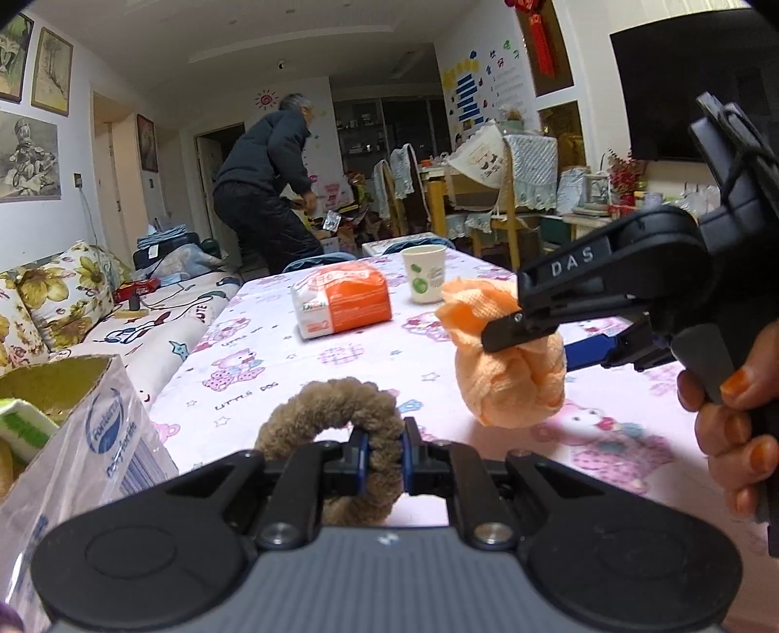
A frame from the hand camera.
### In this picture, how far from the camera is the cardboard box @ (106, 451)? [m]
0.127 metres

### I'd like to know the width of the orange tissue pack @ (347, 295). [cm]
11.4 centimetres

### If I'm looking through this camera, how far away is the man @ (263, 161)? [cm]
124.1 centimetres

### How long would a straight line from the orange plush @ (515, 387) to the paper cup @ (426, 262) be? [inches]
13.0 inches

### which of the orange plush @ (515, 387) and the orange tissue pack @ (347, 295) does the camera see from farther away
the orange tissue pack

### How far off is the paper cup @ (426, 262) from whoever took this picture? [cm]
47.6 centimetres

